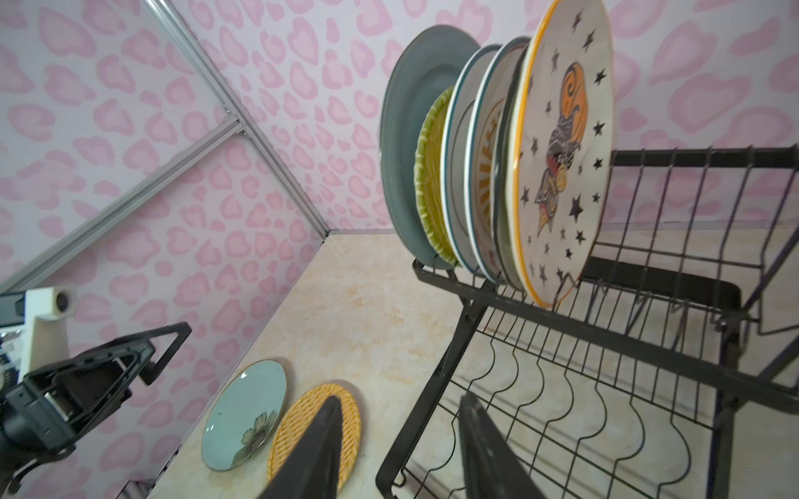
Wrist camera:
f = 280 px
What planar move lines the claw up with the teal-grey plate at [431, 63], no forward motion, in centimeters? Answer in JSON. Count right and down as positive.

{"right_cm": 3.4, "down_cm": -11.5}

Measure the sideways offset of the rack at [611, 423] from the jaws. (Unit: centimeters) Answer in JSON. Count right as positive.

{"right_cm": 25.7}

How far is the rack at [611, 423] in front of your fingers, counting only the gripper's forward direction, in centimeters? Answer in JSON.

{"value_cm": 14.5}

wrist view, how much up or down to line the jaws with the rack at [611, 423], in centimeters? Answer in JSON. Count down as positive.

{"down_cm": 23.3}

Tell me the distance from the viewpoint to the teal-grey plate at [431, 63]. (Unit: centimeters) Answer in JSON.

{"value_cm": 25.2}

